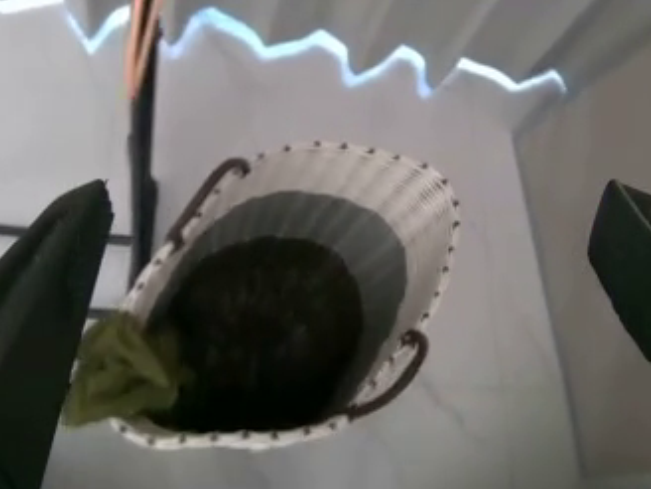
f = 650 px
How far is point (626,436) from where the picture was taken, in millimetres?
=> 1184 millimetres.
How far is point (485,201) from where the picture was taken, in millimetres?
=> 1435 millimetres.
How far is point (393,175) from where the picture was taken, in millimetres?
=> 906 millimetres.
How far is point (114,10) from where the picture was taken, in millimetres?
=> 1276 millimetres.
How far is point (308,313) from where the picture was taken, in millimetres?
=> 1184 millimetres.
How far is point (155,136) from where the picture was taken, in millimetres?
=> 1274 millimetres.
